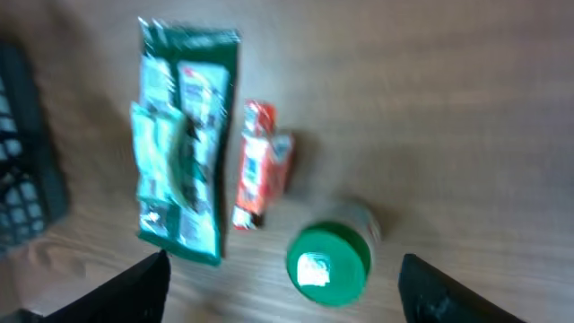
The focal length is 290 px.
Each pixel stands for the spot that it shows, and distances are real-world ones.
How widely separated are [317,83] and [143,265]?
23.7cm

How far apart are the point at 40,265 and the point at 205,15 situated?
0.666 metres

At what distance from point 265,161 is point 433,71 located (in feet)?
0.525

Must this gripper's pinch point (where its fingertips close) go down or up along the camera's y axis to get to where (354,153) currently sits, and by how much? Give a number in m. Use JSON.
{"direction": "up", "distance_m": 0.042}

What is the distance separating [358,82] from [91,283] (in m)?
0.605

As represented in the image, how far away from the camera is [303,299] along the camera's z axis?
13.52 inches

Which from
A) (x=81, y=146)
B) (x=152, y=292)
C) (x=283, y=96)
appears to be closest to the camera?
(x=152, y=292)

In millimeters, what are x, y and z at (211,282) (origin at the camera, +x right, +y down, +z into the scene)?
(-102, 170, 406)

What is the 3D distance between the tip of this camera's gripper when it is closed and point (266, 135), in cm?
18.4

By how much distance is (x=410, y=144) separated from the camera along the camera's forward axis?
0.844 ft

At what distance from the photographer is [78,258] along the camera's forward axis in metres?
0.552

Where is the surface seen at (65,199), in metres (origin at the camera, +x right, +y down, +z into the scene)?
(-0.397, 0.070, 0.523)

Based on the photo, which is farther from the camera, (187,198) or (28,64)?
(28,64)

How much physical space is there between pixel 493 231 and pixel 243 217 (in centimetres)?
24.1

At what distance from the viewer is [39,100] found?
0.498 metres

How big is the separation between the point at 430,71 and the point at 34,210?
0.609 m

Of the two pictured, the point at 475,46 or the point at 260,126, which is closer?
the point at 475,46

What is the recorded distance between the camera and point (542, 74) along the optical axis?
209 mm

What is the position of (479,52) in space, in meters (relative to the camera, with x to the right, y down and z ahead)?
(0.151, -0.084, 0.222)

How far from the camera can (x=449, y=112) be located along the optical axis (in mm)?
239

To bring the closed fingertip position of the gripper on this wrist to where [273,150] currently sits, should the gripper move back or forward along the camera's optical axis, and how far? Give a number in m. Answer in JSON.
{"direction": "forward", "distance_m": 0.172}

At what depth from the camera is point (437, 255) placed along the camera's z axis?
0.876 ft

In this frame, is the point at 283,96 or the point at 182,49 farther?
the point at 182,49

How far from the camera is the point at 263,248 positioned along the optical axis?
35.4 centimetres

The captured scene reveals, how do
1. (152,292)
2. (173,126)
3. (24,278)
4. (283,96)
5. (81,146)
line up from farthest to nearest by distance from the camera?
(24,278) > (81,146) > (173,126) > (283,96) > (152,292)

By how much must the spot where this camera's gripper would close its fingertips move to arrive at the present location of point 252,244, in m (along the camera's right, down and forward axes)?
(-0.039, 0.068, 0.264)

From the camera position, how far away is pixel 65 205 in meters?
0.525
